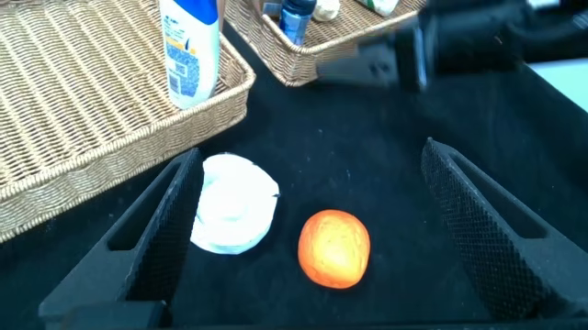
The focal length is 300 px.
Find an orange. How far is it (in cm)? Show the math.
Pixel: (335, 247)
Edge pixels: (326, 286), (342, 211)
Size in the image = sqrt((342 - 326)^2 + (286 - 211)^2) = 77 px
Physical size ≈ 7.3 cm
Distance from the camera = focal length * physical size / size in the image = 300 * 7.3 / 77 = 28.4 cm
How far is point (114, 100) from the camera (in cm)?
35.3
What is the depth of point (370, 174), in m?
0.402
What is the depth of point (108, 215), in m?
0.298
